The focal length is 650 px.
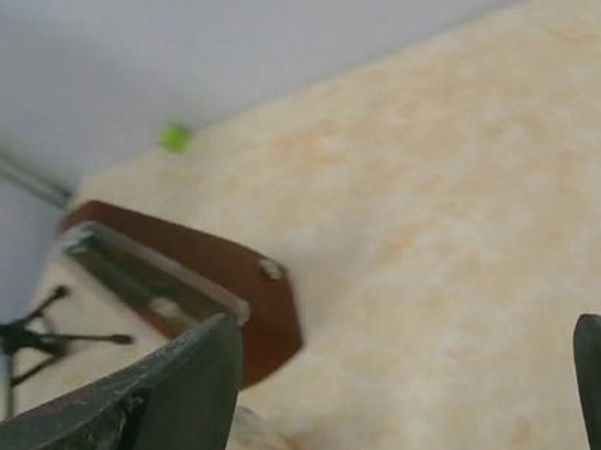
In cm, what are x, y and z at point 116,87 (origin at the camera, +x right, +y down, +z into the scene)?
(-21.8, -16.7, 84.7)

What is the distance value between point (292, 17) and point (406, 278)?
325 mm

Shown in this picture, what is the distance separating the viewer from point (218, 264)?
0.555m

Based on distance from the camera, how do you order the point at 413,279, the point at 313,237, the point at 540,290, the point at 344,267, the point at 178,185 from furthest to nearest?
1. the point at 178,185
2. the point at 313,237
3. the point at 344,267
4. the point at 413,279
5. the point at 540,290

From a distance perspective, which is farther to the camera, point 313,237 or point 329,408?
point 313,237

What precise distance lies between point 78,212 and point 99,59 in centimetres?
36.5

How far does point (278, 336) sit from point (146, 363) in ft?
1.478

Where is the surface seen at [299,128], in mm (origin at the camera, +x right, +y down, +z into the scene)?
(2, -108, 743)

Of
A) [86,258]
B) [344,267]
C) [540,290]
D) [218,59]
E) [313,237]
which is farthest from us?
[218,59]

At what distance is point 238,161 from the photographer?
787mm

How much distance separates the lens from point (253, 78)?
0.790 m

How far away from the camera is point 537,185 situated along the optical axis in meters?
0.498

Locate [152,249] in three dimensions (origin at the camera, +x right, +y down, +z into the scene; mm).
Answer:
(-106, 18, 507)

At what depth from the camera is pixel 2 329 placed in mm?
746

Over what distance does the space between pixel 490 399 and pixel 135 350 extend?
0.414 m

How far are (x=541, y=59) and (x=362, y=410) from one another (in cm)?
34.5

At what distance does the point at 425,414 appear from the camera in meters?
0.463

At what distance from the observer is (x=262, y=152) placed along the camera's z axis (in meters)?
0.767

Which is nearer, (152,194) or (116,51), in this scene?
(116,51)

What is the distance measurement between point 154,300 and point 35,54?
434 millimetres

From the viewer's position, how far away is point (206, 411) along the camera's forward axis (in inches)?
5.03

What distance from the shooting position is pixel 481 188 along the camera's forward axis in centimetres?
53.4

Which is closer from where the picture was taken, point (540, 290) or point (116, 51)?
point (540, 290)
